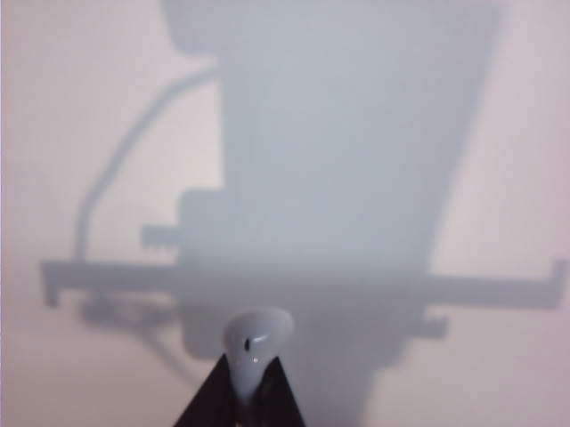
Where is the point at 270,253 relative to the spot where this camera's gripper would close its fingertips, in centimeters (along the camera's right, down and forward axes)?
(0.2, -2.3, 4.5)

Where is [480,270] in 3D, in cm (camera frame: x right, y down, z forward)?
(6.5, 2.0, 13.8)

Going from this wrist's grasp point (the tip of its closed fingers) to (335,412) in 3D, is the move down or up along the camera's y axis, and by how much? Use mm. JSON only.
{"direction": "down", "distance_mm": 39}

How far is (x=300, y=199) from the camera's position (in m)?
0.14

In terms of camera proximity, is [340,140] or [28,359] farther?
[28,359]

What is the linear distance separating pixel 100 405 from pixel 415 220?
140 mm

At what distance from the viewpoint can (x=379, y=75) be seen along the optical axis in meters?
0.12

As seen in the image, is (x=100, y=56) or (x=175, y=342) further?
(x=175, y=342)

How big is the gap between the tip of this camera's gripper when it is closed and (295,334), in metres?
0.05

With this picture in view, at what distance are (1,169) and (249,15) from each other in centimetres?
9.8

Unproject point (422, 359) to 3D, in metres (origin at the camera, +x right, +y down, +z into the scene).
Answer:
(0.048, 0.054, 0.148)

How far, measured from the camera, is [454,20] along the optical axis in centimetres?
11.7

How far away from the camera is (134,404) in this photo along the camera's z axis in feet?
0.52

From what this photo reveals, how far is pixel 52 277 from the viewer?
0.484 feet

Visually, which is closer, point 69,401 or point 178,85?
point 178,85

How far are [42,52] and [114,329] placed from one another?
0.10 m

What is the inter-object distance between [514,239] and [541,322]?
0.108ft

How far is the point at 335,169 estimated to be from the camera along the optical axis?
0.431 feet

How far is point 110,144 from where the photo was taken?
13.3cm

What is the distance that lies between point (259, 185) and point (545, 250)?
97 mm

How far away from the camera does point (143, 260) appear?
0.14 metres

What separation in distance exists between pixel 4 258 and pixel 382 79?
14.5cm

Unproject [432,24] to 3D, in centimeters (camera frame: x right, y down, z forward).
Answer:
(4.1, -5.4, 11.8)

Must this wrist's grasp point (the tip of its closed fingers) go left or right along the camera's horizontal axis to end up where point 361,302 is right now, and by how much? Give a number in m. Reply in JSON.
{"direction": "right", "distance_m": 0.034}

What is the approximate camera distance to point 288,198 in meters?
0.14
